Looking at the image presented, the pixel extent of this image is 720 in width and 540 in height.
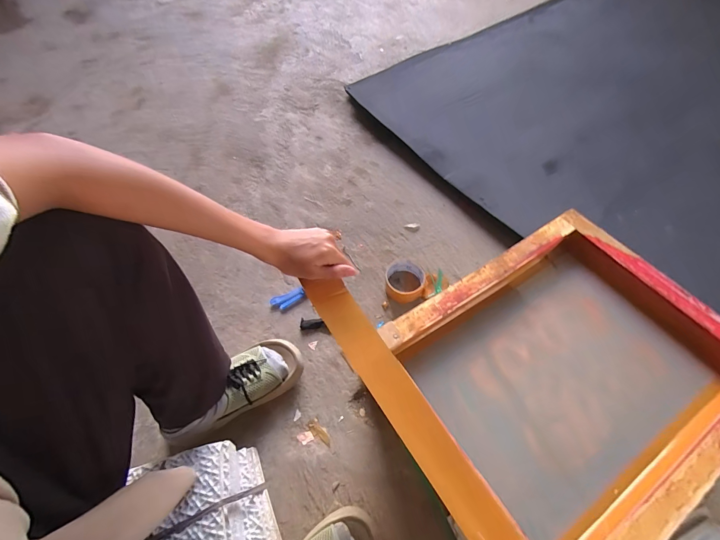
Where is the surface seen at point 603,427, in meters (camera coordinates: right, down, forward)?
(0.357, 0.231, 0.484)

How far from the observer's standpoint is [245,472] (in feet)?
1.733

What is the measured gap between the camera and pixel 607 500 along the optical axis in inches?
16.96

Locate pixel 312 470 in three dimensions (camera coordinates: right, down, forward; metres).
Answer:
(-0.082, 0.349, 0.576)

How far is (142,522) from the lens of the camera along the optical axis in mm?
328

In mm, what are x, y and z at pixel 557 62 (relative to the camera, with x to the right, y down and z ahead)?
(865, -910, 1449)

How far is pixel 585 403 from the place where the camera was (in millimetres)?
511

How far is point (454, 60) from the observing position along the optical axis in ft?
4.813

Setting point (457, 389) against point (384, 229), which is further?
point (384, 229)

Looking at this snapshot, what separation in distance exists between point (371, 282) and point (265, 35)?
1.264 meters

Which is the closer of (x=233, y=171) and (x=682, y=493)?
(x=682, y=493)

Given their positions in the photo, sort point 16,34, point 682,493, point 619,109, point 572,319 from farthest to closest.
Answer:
point 619,109 → point 16,34 → point 572,319 → point 682,493

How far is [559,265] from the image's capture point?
686mm

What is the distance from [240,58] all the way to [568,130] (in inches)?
46.68

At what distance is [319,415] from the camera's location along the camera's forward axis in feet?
2.060

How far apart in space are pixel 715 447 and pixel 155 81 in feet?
4.883

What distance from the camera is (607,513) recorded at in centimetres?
42.3

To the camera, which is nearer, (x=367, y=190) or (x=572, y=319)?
(x=572, y=319)

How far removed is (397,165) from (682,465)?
3.090ft

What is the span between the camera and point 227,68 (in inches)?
43.87

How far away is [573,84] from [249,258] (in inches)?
57.06

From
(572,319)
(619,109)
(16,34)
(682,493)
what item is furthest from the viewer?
(619,109)

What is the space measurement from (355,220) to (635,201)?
838mm
